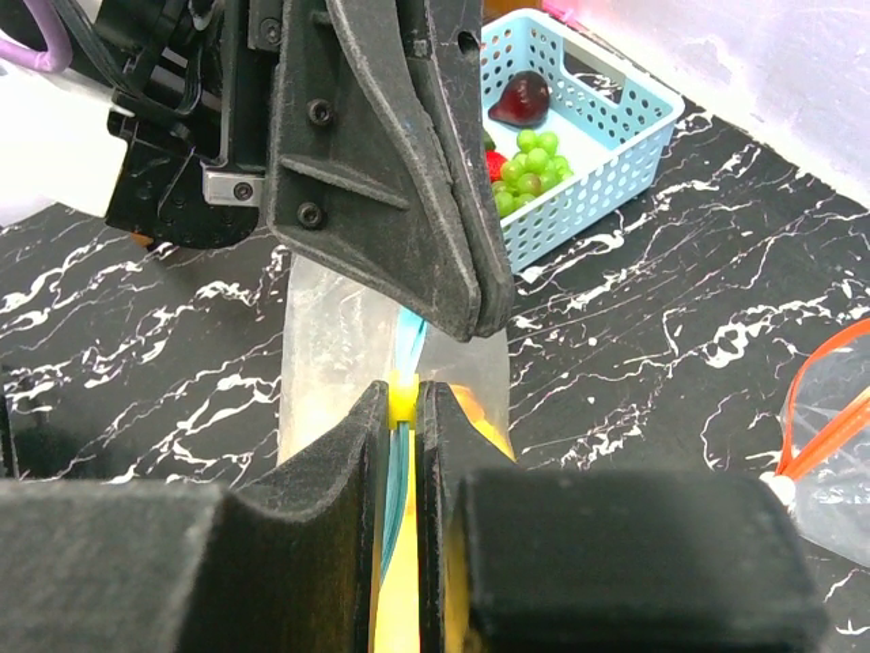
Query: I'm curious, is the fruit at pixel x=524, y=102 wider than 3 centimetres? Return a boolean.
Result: true
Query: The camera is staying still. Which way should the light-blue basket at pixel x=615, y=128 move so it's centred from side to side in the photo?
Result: left
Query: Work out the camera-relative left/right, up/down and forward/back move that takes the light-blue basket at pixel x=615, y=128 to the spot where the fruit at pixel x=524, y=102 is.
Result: left 7.8 centimetres, up 3.6 centimetres, forward 3.0 centimetres
